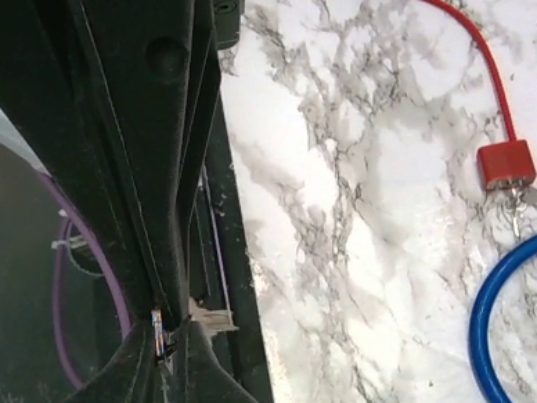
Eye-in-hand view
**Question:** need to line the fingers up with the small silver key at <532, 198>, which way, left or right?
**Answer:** right

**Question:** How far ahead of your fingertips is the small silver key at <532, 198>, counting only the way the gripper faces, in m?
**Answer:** 0.206

